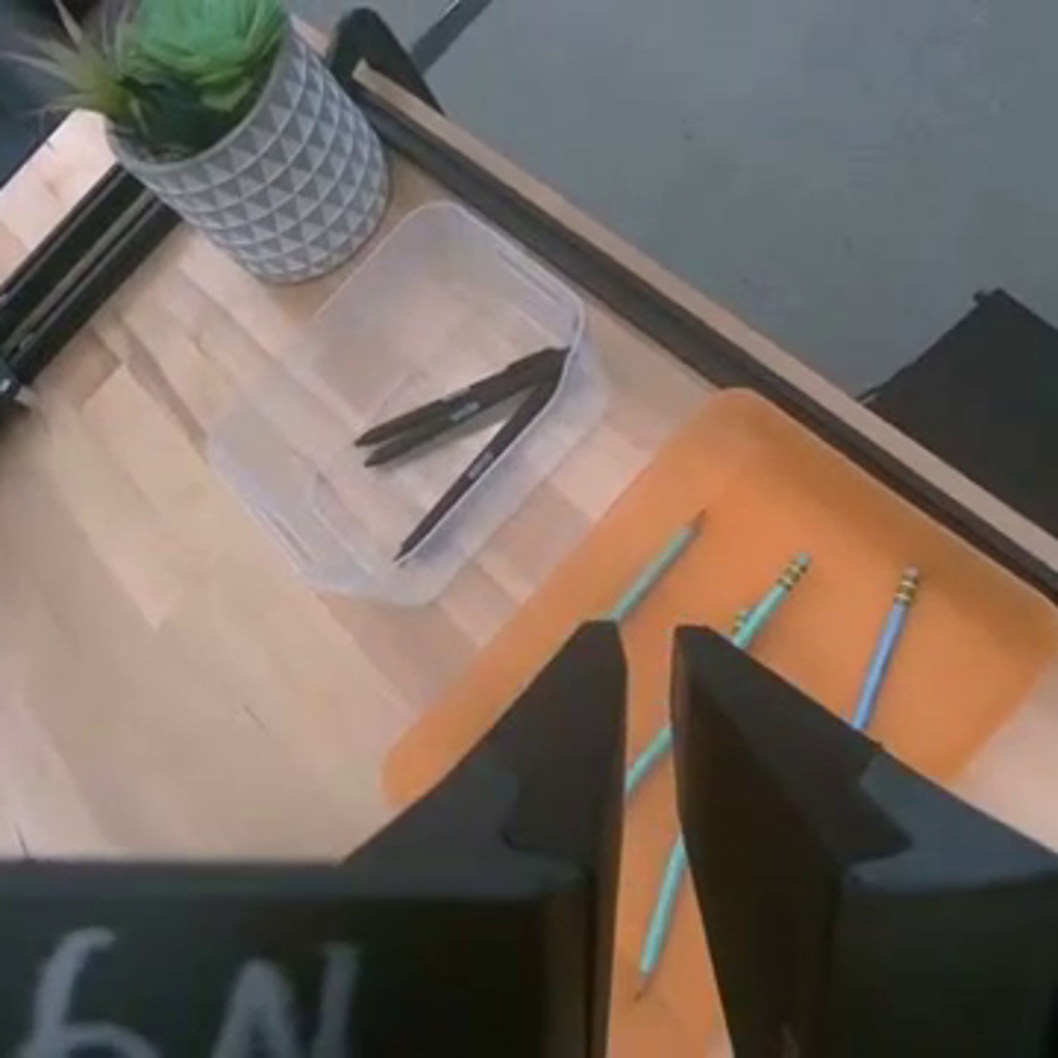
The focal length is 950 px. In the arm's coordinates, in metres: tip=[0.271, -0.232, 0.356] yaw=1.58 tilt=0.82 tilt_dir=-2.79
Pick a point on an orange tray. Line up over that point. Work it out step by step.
Orange tray: at (789, 501)
Where the gripper would land: (861, 864)
Error right in the picture ≈ -0.014 m
Error up in the picture ≈ 0.171 m
Picture right, in the arm's axes = (cos(yaw), sin(yaw)) = (cos(1.58), sin(1.58)) = (-0.009, 1.000)
Picture up, in the arm's axes = (-sin(yaw), cos(yaw)) = (-1.000, -0.009)
Move = error right * picture right + error up * picture up = -0.014 * (-0.009, 1.000) + 0.171 * (-1.000, -0.009) = (-0.171, -0.016) m
Goal = tip + move = (0.271, -0.232) + (-0.171, -0.016) = (0.100, -0.248) m
Length of the move = sqrt((-0.171)^2 + (-0.016)^2) = 0.172 m
Already lined up (within 0.02 m)? 0.172 >= 0.02, so no
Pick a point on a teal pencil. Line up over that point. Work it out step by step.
Teal pencil: at (692, 530)
Where the gripper would land: (861, 864)
Error right in the picture ≈ -0.064 m
Error up in the picture ≈ 0.164 m
Picture right, in the arm's axes = (cos(yaw), sin(yaw)) = (cos(1.58), sin(1.58)) = (-0.009, 1.000)
Picture up, in the arm's axes = (-sin(yaw), cos(yaw)) = (-1.000, -0.009)
Move = error right * picture right + error up * picture up = -0.064 * (-0.009, 1.000) + 0.164 * (-1.000, -0.009) = (-0.163, -0.065) m
Goal = tip + move = (0.271, -0.232) + (-0.163, -0.065) = (0.108, -0.297) m
Length of the move = sqrt((-0.163)^2 + (-0.065)^2) = 0.175 m
Already lined up (within 0.02 m)? 0.175 >= 0.02, so no
